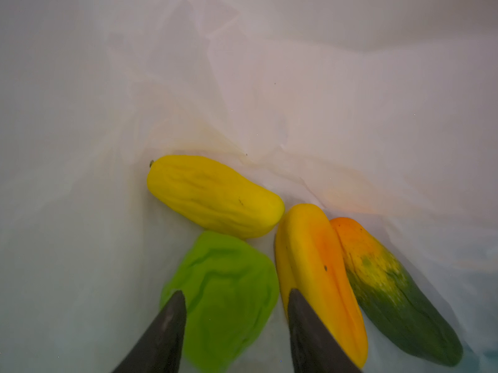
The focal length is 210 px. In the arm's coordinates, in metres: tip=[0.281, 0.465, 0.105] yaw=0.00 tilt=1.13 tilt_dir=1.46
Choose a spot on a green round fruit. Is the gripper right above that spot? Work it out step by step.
Green round fruit: at (225, 284)
Going straight down, the gripper lands at: (221, 310)
Gap right in the picture ≈ 0.002 m
Gap up in the picture ≈ 0.012 m
Picture right, in the arm's axes = (cos(yaw), sin(yaw)) = (cos(0.00), sin(0.00)) = (1.000, 0.000)
Picture up, in the arm's axes = (-sin(yaw), cos(yaw)) = (0.000, 1.000)
Move = gap right × picture right + gap up × picture up = 0.002 × (1.000, 0.000) + 0.012 × (0.000, 1.000) = (0.002, 0.012) m
New position = tip + move = (0.281, 0.465) + (0.002, 0.012) = (0.283, 0.477) m
Length of the move = √(0.002² + 0.012²) = 0.012 m
Lined up (within 0.02 m)? 0.012 < 0.02, so yes
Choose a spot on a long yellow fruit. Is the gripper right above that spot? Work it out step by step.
Long yellow fruit: at (216, 196)
Going straight down, the gripper lands at: (221, 310)
Gap right in the picture ≈ -0.003 m
Gap up in the picture ≈ 0.082 m
Picture right, in the arm's axes = (cos(yaw), sin(yaw)) = (cos(0.00), sin(0.00)) = (1.000, 0.000)
Picture up, in the arm's axes = (-sin(yaw), cos(yaw)) = (0.000, 1.000)
Move = gap right × picture right + gap up × picture up = -0.003 × (1.000, 0.000) + 0.082 × (0.000, 1.000) = (-0.003, 0.082) m
New position = tip + move = (0.281, 0.465) + (-0.003, 0.082) = (0.278, 0.547) m
Length of the move = √((-0.003)² + 0.082²) = 0.082 m
Lined up (within 0.02 m)? 0.082 ≥ 0.02, so no
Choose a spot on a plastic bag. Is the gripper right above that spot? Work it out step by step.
Plastic bag: at (64, 129)
Going straight down, the gripper lands at: (221, 310)
Gap right in the picture ≈ -0.164 m
Gap up in the picture ≈ 0.159 m
Picture right, in the arm's axes = (cos(yaw), sin(yaw)) = (cos(0.00), sin(0.00)) = (1.000, 0.000)
Picture up, in the arm's axes = (-sin(yaw), cos(yaw)) = (0.000, 1.000)
Move = gap right × picture right + gap up × picture up = -0.164 × (1.000, 0.000) + 0.159 × (0.000, 1.000) = (-0.164, 0.159) m
New position = tip + move = (0.281, 0.465) + (-0.164, 0.159) = (0.117, 0.624) m
Length of the move = √((-0.164)² + 0.159²) = 0.228 m
Lined up (within 0.02 m)? 0.228 ≥ 0.02, so no
